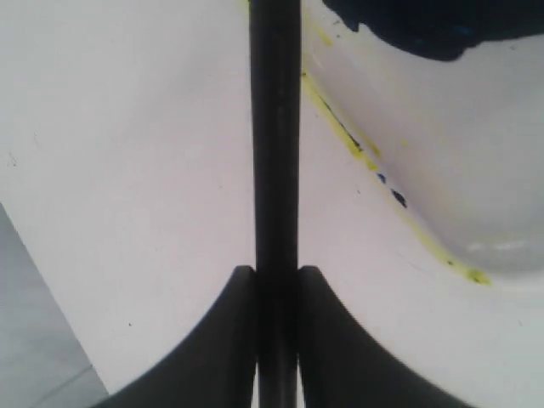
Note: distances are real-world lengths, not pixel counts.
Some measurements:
* **the point at x=164, y=233 to the point at x=62, y=86 straight line:** 11cm
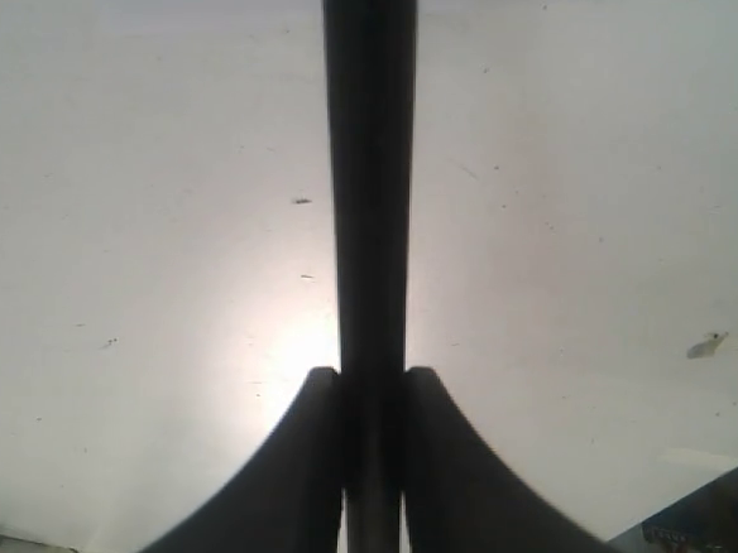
* **the point at x=36, y=330 to the point at x=216, y=81 straight line:** 19cm
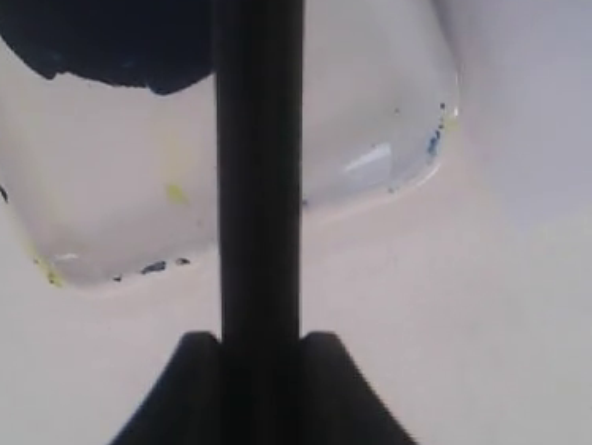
* **the point at x=176, y=388 to the point at x=268, y=114 straight line:** 4cm
